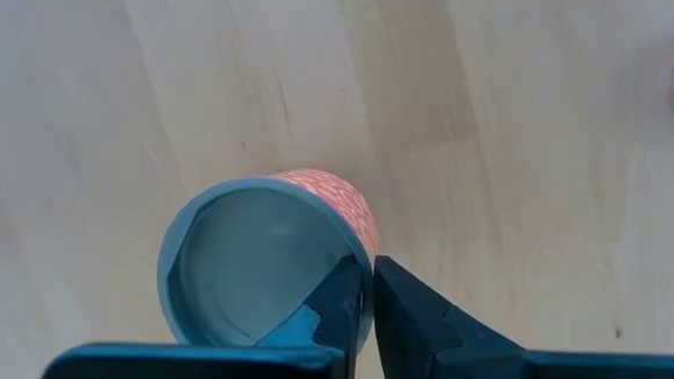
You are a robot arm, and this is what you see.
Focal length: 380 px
<question>The gripper needs to line up with the orange-red can at pixel column 262, row 273; what side-to-side move does that take? Round it. Spell it out.</question>
<answer>three centimetres left</answer>
<question>Give the vertical distance between the gripper's pointing direction and the orange-red can at pixel column 262, row 273 in the hand-mounted camera view. Round it. Spell it out.</question>
<answer>one centimetre down</answer>
